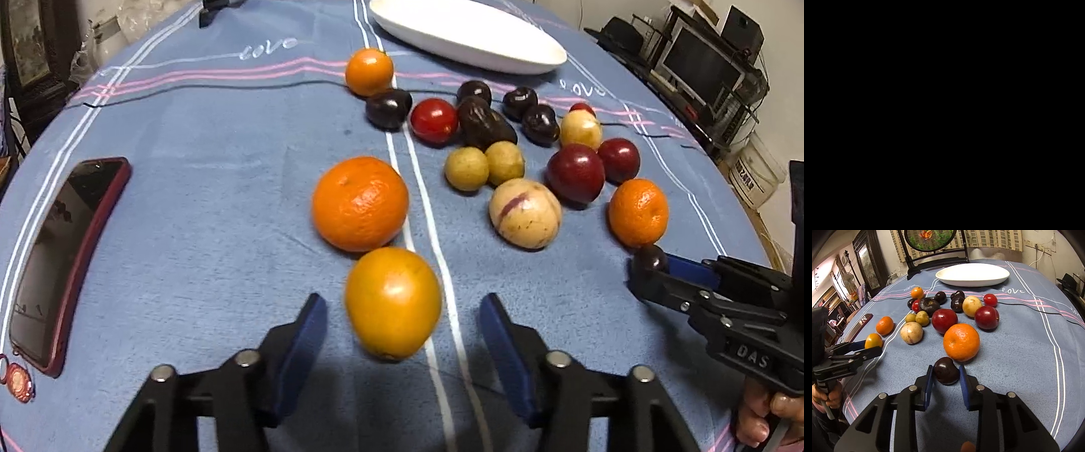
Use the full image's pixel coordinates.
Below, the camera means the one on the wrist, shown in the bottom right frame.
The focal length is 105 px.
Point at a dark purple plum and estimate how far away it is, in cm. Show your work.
Pixel: (946, 370)
Opposite edges: (936, 378), (955, 365)
Size in the image = √((955 − 936)² + (378 − 365)²) = 23 px
Actual size ≈ 2.5 cm
Distance = focal length × actual size ÷ size in the image = 105 × 2.5 ÷ 23 = 11.4 cm
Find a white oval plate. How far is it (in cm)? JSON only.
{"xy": [972, 274], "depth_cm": 32.3}
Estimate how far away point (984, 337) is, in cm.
15.0
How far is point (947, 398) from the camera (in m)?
0.107
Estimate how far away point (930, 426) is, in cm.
8.6
